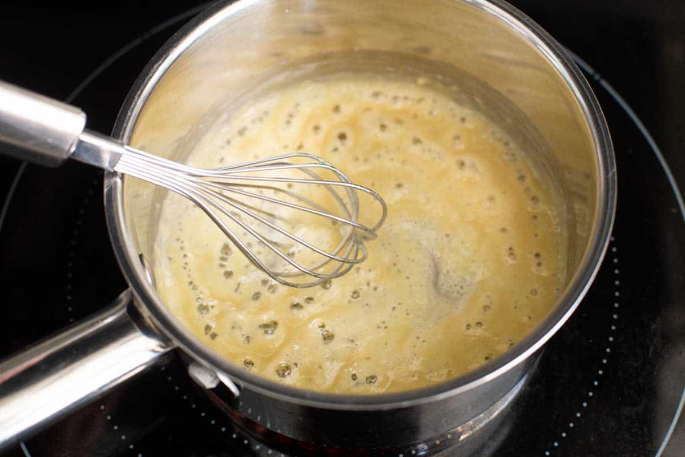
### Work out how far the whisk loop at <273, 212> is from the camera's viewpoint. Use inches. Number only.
14.6

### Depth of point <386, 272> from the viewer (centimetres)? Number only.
35.2

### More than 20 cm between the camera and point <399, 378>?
yes

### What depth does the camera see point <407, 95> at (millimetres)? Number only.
393

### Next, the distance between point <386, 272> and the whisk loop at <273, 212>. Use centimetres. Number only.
4.6

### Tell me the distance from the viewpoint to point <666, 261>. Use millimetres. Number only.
353

